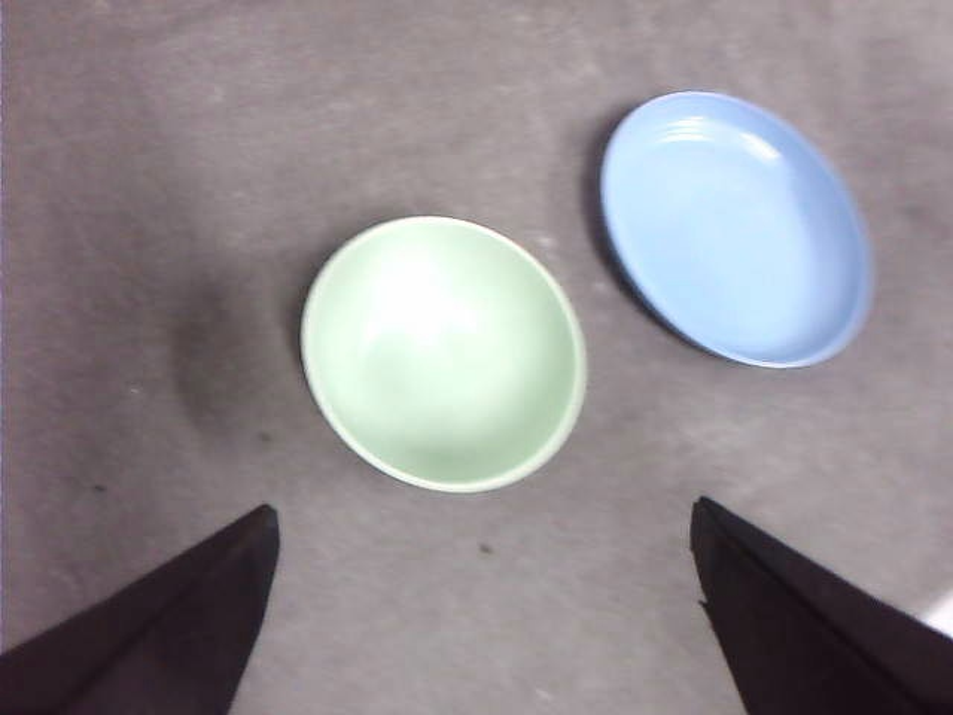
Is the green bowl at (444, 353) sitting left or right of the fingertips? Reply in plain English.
Going by the photo, left.
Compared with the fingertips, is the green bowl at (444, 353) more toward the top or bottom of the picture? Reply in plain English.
The green bowl at (444, 353) is closer to the top edge than the fingertips.
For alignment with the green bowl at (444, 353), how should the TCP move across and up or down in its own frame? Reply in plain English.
Go 1.0 inches to the left and 2.1 inches down.
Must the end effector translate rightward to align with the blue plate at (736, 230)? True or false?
True
